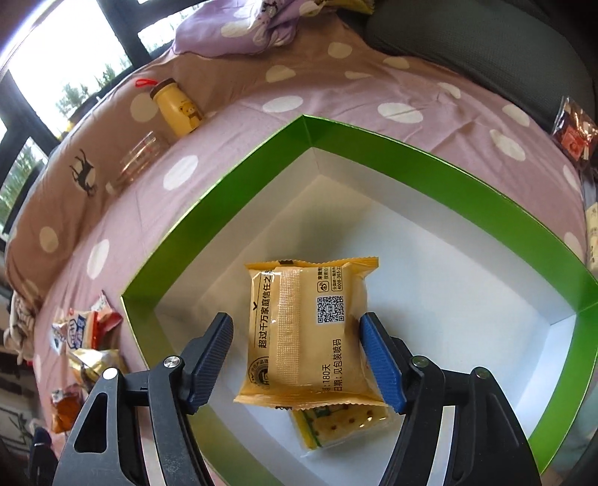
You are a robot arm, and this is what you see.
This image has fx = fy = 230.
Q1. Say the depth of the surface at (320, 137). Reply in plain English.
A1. The camera is separated from the surface at (320, 137) by 171 millimetres.

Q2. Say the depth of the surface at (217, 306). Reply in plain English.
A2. The camera is separated from the surface at (217, 306) by 186 millimetres.

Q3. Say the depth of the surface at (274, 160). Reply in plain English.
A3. The camera is separated from the surface at (274, 160) by 172 millimetres.

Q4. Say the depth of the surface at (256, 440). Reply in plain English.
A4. The camera is separated from the surface at (256, 440) by 127 millimetres.

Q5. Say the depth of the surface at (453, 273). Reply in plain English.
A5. The camera is separated from the surface at (453, 273) by 144 millimetres.

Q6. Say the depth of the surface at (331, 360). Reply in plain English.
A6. The camera is separated from the surface at (331, 360) by 100 millimetres.

